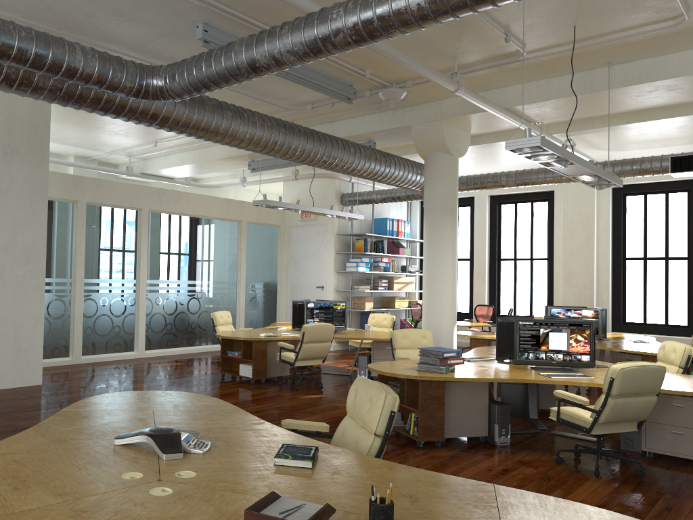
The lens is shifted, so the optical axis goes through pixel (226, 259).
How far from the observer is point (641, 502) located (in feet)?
15.3

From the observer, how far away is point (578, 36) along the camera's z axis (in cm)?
667

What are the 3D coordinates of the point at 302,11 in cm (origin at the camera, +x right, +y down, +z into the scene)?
(67, -218, 525)

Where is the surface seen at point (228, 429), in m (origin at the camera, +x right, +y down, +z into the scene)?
(0.01, 1.04, 3.67)

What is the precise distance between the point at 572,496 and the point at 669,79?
17.4ft

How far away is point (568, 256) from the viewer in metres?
13.8

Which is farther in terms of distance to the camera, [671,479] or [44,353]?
[44,353]

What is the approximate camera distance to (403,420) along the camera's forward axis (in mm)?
6548

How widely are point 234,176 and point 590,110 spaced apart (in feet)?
29.5

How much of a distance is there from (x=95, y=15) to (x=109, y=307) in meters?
6.44

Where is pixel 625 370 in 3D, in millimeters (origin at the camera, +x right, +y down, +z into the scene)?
(3380, 937, 5083)

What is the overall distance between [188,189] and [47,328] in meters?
7.23

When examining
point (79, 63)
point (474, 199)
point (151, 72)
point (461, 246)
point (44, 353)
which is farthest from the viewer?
point (461, 246)

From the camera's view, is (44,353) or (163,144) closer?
(44,353)

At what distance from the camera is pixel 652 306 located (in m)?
18.9

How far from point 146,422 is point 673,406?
5154 mm

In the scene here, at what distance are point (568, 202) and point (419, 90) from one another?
7.36m

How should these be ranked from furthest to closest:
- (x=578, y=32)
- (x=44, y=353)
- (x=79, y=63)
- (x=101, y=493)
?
(x=44, y=353), (x=578, y=32), (x=79, y=63), (x=101, y=493)

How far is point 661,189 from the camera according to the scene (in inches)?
511

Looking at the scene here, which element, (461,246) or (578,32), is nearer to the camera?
(578,32)

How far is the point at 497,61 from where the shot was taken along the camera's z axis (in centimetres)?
742

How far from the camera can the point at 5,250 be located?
860 cm

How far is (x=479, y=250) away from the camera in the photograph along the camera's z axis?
15521 millimetres
